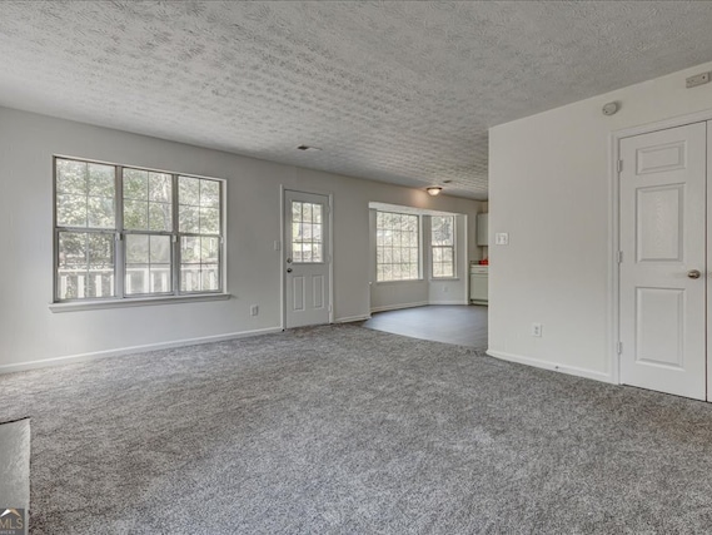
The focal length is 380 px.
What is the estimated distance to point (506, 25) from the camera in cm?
227

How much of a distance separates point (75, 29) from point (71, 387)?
2643 mm

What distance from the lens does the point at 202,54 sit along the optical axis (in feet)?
8.32

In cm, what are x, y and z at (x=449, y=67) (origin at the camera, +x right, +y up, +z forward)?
(68, 145, 274)

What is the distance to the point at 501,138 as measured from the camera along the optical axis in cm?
395

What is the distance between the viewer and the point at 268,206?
5302 millimetres

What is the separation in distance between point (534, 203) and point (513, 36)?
171 centimetres

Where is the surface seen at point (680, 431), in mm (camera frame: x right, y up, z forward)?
(1925, -975, 2296)

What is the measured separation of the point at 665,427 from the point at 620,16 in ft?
8.01

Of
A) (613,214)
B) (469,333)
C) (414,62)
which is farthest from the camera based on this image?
(469,333)

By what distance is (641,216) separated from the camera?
3.06 metres

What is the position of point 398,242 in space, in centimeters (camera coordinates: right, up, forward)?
(92, 55, 827)

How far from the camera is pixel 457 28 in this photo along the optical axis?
2.28 meters

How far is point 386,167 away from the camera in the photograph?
5691mm

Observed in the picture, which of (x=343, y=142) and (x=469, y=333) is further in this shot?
(x=469, y=333)

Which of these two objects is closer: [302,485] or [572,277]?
[302,485]

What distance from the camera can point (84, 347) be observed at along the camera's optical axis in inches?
151

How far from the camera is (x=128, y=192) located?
415 centimetres

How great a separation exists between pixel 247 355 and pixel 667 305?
151 inches

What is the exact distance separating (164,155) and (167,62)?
1953 millimetres

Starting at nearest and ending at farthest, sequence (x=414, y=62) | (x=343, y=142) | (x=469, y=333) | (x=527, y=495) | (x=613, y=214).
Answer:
(x=527, y=495), (x=414, y=62), (x=613, y=214), (x=343, y=142), (x=469, y=333)

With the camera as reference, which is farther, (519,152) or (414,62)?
(519,152)

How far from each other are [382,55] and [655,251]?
256cm
